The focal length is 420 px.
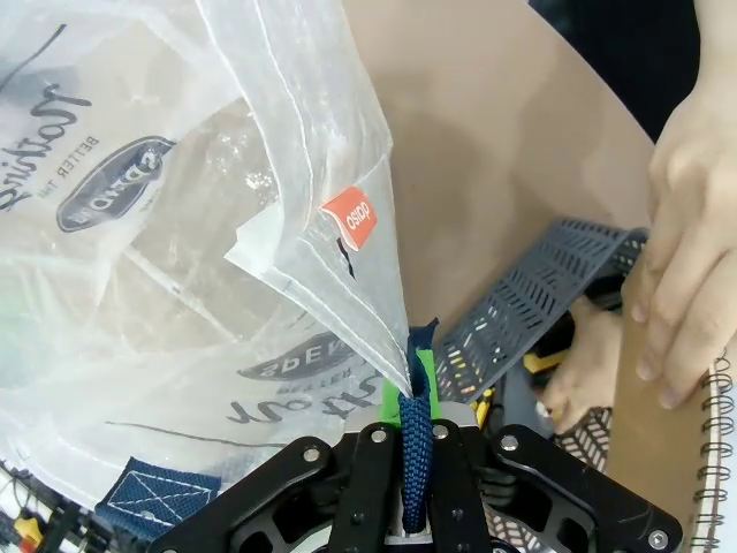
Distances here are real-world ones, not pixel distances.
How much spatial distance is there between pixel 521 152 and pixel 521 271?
0.11 m

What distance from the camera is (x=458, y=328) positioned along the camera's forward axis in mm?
389

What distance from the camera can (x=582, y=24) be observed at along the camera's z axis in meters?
0.32

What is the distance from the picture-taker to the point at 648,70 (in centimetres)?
32.3

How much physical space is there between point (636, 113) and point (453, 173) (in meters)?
0.21

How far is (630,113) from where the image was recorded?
0.34 metres

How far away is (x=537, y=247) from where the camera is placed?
1.201ft

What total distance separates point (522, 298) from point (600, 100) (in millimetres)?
213

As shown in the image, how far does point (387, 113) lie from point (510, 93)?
114 millimetres

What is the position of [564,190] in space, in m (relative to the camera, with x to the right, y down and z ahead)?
(0.186, -0.090, 0.362)

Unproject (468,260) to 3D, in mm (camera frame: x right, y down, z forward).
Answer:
(92, -23, 383)

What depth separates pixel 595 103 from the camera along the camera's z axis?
0.34 metres

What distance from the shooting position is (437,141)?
349mm

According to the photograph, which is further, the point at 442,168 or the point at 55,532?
the point at 55,532

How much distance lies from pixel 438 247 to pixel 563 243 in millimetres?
114

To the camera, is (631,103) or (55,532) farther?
(55,532)

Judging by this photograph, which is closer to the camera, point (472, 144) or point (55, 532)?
point (472, 144)

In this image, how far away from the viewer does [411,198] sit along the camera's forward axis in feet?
1.20

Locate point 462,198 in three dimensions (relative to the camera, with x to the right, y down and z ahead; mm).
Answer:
(84, -78, 365)

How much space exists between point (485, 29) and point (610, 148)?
0.17 m

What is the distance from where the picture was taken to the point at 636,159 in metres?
0.35
